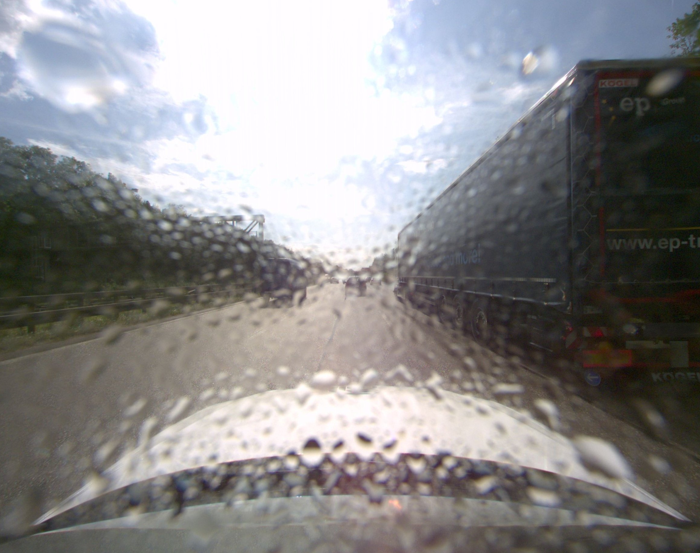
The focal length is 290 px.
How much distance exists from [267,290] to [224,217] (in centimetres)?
1737

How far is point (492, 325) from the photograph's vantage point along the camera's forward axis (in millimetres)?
5920

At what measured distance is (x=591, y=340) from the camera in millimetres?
3432

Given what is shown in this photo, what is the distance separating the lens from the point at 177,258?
5822 cm

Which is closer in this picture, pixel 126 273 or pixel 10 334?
pixel 10 334

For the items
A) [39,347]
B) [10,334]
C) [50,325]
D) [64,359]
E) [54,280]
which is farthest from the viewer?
[54,280]

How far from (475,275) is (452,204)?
7.40ft

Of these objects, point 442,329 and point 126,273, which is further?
point 126,273

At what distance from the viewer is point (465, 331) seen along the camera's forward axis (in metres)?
7.19

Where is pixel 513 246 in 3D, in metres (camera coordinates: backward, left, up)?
(-4.87, -2.69, 0.49)

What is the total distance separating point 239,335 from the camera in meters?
8.04

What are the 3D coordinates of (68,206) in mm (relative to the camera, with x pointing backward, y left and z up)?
(-32306, 31043, 7621)

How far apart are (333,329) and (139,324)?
6.86 meters

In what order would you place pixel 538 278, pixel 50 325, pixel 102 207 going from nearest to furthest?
pixel 538 278 → pixel 50 325 → pixel 102 207

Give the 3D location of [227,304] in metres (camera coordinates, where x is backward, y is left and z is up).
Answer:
(-16.95, 7.09, -1.60)

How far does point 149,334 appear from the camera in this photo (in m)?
8.11

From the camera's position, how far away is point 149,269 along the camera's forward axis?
2149 inches

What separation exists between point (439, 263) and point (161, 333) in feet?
27.3

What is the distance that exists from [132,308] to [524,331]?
1209 centimetres

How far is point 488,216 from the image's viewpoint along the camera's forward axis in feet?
18.9

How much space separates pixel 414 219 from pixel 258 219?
69.9ft

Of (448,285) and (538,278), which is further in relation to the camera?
(448,285)

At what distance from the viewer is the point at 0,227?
2845 centimetres
